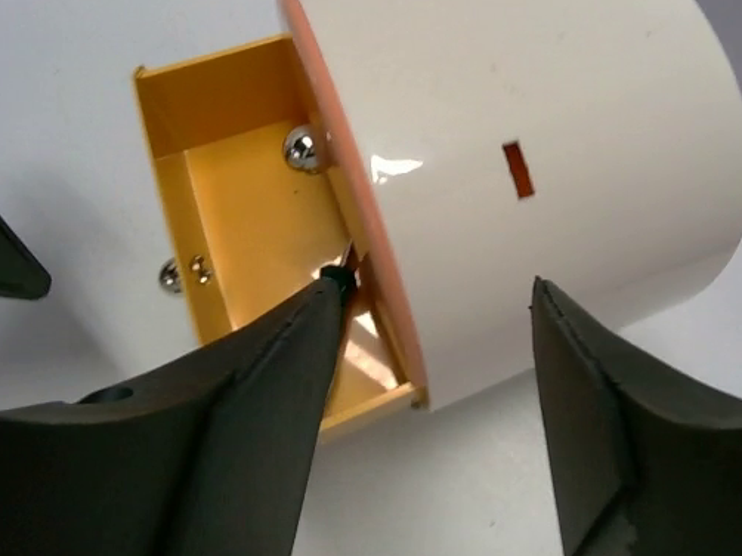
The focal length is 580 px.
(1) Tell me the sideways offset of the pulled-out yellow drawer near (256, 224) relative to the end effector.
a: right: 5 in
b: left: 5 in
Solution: b
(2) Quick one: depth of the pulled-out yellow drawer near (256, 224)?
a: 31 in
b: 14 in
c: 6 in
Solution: b
